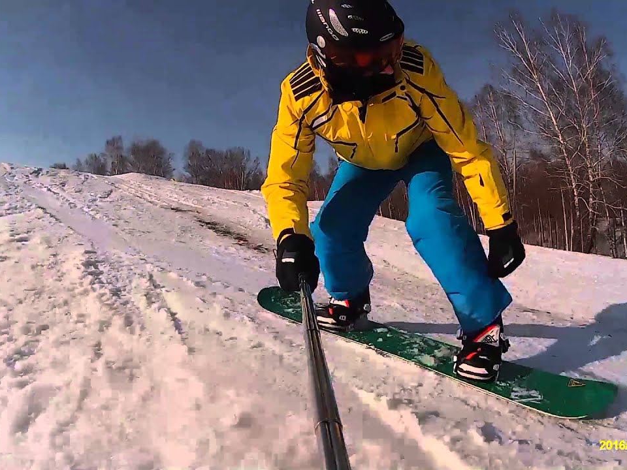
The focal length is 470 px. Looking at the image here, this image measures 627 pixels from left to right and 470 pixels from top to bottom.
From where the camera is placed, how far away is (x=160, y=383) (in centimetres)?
179

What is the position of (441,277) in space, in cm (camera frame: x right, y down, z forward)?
(57, 19, 208)

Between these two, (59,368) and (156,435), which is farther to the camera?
(59,368)

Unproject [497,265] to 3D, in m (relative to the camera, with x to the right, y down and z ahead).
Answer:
(0.79, 0.13, 1.98)

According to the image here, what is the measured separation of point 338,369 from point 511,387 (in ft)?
2.37

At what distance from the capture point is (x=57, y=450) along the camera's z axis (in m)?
1.39

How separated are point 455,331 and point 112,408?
1.98m

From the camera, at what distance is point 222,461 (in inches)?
53.5

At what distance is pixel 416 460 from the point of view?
1401 millimetres

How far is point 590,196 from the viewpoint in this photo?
14.4 meters

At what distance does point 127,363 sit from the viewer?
6.37 feet

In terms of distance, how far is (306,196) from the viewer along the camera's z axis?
2.33 meters

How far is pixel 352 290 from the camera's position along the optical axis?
2.70 meters

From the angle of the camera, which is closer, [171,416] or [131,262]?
[171,416]

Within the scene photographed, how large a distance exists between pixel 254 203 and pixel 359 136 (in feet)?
24.4

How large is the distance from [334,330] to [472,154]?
120 centimetres

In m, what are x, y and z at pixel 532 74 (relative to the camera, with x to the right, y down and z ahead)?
(6.68, -4.89, 14.12)

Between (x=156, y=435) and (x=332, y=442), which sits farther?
(x=156, y=435)

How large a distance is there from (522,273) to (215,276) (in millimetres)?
3225

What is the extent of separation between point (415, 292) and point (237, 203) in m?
5.83

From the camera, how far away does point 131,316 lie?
2.46 m

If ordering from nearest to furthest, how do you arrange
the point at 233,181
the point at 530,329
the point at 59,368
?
the point at 59,368 < the point at 530,329 < the point at 233,181

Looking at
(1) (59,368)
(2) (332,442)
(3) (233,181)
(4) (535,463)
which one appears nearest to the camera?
(2) (332,442)
